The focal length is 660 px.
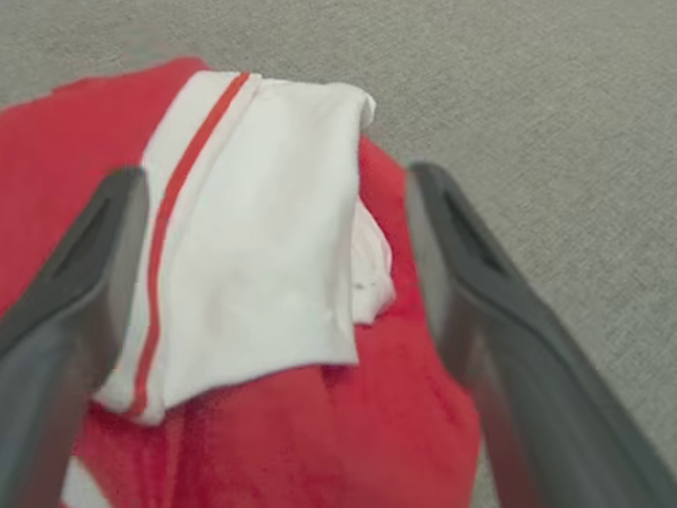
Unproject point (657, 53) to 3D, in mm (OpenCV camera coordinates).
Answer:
(183, -116, 388)

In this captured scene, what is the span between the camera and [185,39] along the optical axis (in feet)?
0.94

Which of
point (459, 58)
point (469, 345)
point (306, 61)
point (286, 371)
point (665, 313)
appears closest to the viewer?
point (469, 345)

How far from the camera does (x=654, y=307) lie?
25.1cm

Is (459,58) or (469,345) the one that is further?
(459,58)

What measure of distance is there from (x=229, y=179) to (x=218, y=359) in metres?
0.05

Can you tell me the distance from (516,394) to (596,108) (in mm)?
289

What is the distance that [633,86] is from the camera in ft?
1.15

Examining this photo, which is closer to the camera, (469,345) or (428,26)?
(469,345)

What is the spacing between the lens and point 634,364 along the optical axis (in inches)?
9.13

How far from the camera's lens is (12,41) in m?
0.26

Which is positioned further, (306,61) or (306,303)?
(306,61)

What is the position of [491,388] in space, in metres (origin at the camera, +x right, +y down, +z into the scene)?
(0.017, 0.015, 0.080)

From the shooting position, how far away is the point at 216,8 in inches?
12.30

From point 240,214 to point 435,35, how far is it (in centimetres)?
22.0

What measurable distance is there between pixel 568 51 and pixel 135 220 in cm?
32.7

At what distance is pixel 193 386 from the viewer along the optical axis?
0.438 feet

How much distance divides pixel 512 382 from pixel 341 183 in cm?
11.3

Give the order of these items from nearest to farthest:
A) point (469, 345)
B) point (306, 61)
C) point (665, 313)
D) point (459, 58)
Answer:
point (469, 345) < point (665, 313) < point (306, 61) < point (459, 58)

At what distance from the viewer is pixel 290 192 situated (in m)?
0.17

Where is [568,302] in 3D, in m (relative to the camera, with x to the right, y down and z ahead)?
(0.077, 0.015, 0.241)

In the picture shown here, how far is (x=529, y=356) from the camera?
3.02 inches

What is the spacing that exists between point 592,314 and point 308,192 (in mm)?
119
